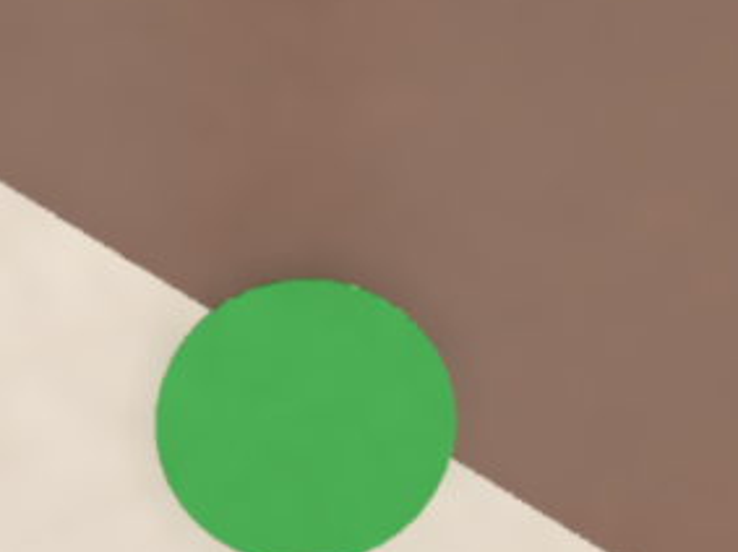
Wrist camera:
Looking at this photo, what's the depth of the point at (337, 425)?
Answer: 31.1 cm
Is the gap between the camera and the coaster at pixel (303, 423) smaller than 70 cm?
Answer: yes
Tell me the distance between the camera and the point at (564, 251).
Answer: 31.6 cm
The point at (525, 183): more than 40 cm from the lens or not?
Answer: no
Estimate how far from the lens the point at (632, 222) is.
Answer: 31.6 cm
Is the gap between the camera and the point at (462, 157) smaller than 10 cm?
Answer: no
